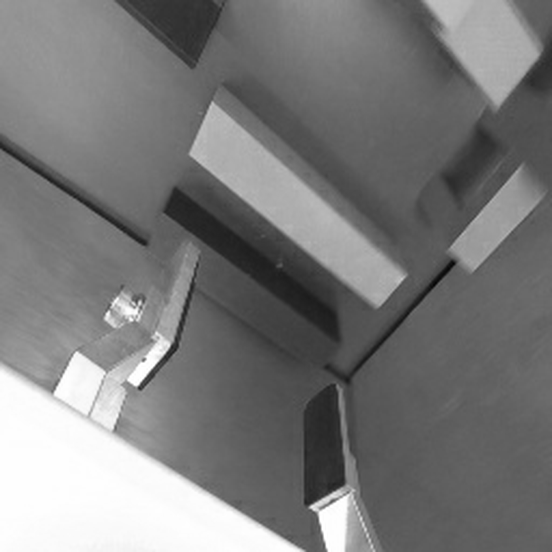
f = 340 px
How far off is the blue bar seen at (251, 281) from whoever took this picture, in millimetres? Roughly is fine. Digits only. 310
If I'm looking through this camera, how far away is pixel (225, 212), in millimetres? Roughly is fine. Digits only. 320
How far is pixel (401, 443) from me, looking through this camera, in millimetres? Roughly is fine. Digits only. 372
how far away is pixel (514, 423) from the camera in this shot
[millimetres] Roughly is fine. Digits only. 304
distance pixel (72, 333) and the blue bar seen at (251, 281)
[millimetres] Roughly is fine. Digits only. 162
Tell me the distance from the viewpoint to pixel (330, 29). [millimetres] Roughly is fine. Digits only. 248
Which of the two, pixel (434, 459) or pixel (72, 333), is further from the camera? pixel (434, 459)
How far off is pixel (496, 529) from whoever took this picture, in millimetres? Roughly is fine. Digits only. 311
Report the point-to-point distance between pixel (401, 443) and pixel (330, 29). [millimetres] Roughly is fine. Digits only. 319
